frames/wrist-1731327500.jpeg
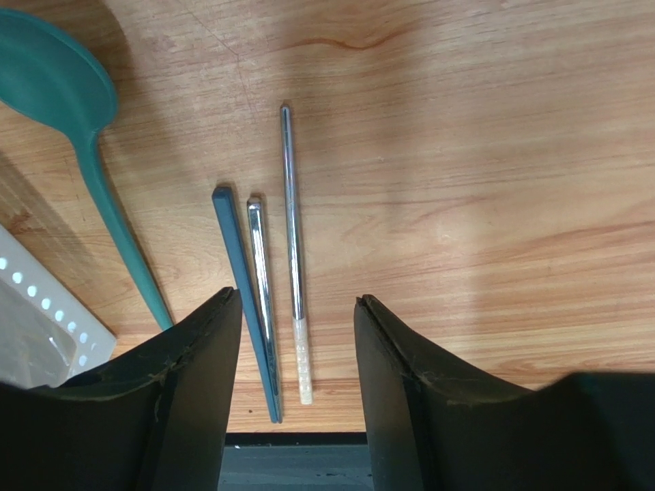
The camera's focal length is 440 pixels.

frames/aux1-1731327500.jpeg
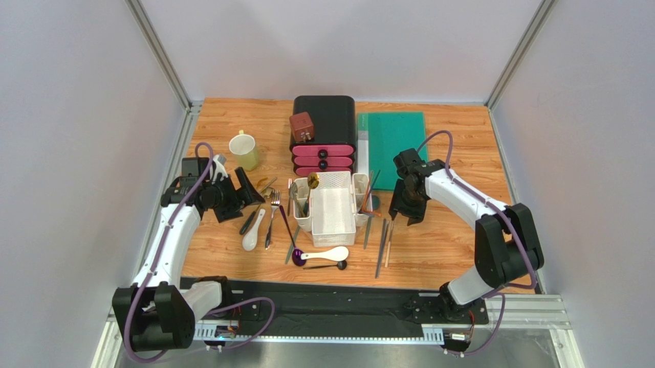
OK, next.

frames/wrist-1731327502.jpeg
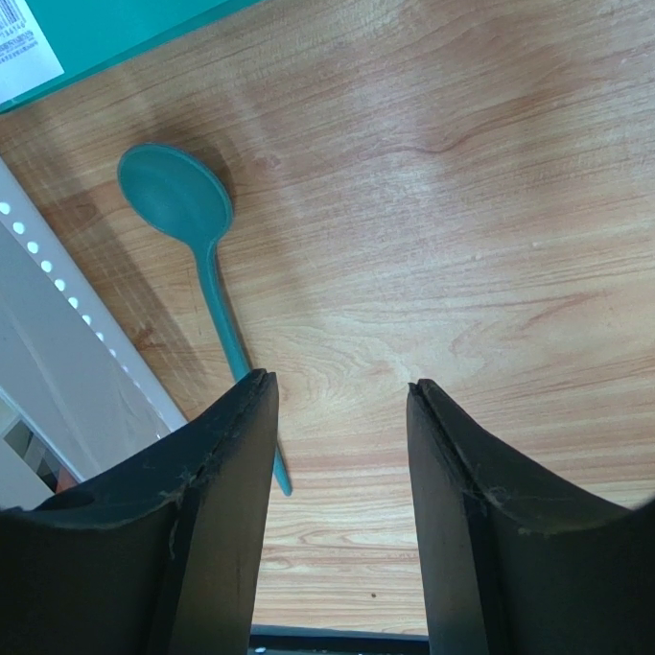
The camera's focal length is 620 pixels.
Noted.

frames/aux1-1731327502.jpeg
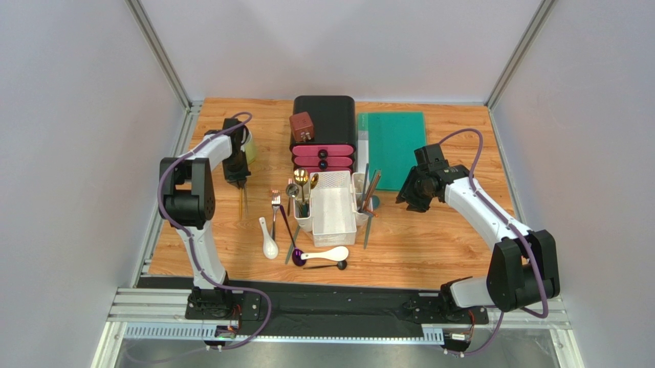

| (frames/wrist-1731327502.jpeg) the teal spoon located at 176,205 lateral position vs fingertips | left: 60 millimetres |
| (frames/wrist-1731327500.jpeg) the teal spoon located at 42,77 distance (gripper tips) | 103 millimetres |
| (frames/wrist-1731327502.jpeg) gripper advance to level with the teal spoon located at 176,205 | 90 millimetres |
